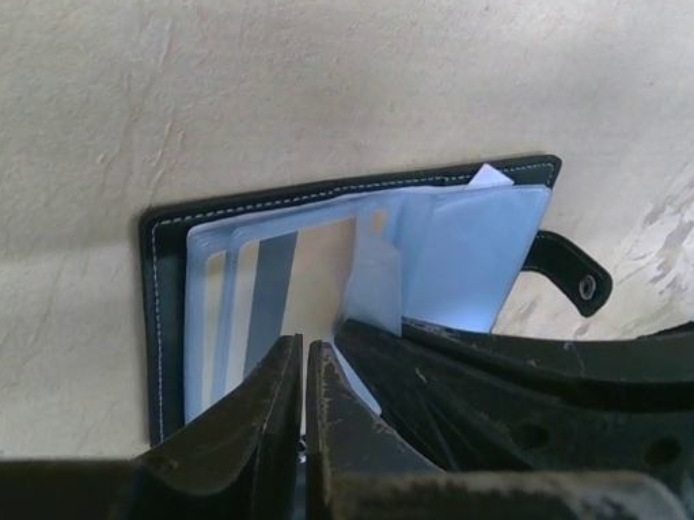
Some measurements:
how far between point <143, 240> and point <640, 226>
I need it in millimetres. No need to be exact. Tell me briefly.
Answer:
I get 257 millimetres.
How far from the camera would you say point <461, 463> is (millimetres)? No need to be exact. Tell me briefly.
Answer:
161 millimetres or so.
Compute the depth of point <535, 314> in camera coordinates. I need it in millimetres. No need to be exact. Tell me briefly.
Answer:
About 305 millimetres from the camera.
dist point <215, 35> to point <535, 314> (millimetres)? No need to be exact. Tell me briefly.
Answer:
About 228 millimetres, straight-line.
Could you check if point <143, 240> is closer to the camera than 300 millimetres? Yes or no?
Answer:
yes
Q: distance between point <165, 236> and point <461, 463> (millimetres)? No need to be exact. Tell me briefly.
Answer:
Around 101 millimetres.
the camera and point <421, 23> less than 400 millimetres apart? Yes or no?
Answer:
yes
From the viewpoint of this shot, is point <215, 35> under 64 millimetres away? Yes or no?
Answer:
no
